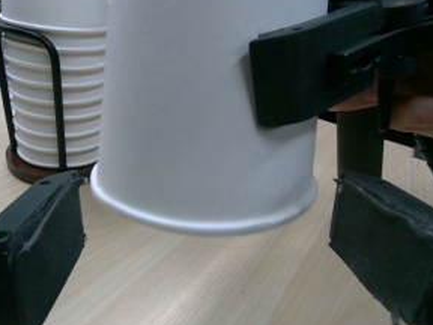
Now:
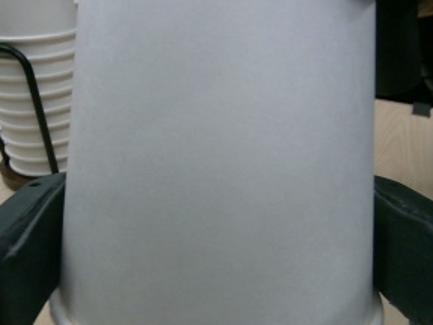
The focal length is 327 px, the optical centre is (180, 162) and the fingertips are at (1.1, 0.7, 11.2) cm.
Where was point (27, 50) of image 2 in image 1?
[57, 40]
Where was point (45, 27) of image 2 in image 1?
[77, 21]
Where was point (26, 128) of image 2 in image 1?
[41, 117]
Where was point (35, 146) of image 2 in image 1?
[47, 136]
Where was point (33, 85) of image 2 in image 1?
[57, 75]
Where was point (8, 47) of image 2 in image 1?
[38, 35]
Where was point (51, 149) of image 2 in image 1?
[63, 142]
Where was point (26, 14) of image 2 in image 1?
[61, 5]
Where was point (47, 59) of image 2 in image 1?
[74, 52]
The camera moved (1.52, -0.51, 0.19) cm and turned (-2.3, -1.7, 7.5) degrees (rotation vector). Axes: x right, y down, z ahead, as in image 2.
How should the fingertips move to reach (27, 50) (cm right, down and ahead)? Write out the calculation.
Match in image 1: (57, 40)
Lens distortion: small
With the camera's turn undone = (57, 40) rotated by (2.3, 1.7, -7.5) degrees = (50, 43)
Disparity in x = 50 - 27 = 23 px
Pixels from centre = 50 - 180 = -130 px
Depth = (focal length * move right - pixels from centre * move ahead) / disparity = (327 * 1.52 - (-130) * 0.19) / 23 = (497.04 - (-24.7)) / 23 = 521.74 / 23 = 22.7 cm
Right of the camera = (x - centre x) * depth / focal length = (27 - 180) * 22.7 / 327 = -10.6 cm
Down from the camera = (y - centre y) * depth / focal length = (50 - 162) * 22.7 / 327 = -7.8 cm
From the fingertips = (right, down, depth) - fingertips = (-10.6, -7.8, 22.7) - (1.1, 0.7, 11.2) = (-11.7, -8.5, 11.5) cm
Would closing now pinch that exact spot? no
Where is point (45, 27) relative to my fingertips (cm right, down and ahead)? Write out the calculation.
Match in image 1: (77, 21)
Lens distortion: small
With the camera's turn undone = (77, 21) rotated by (2.3, 1.7, -7.5) degrees = (67, 21)
Disparity in x = 67 - 45 = 22 px
Pixels from centre = 67 - 180 = -113 px
Depth = (focal length * move right - pixels from centre * move ahead) / disparity = (327 * 1.52 - (-113) * 0.19) / 22 = (497.04 - (-21.47)) / 22 = 518.51 / 22 = 23.6 cm
Right of the camera = (x - centre x) * depth / focal length = (45 - 180) * 23.6 / 327 = -9.7 cm
Down from the camera = (y - centre y) * depth / focal length = (27 - 162) * 23.6 / 327 = -9.7 cm
From the fingertips = (right, down, depth) - fingertips = (-9.7, -9.7, 23.6) - (1.1, 0.7, 11.2) = (-10.8, -10.4, 12.4) cm
Would closing now pinch that exact spot? no
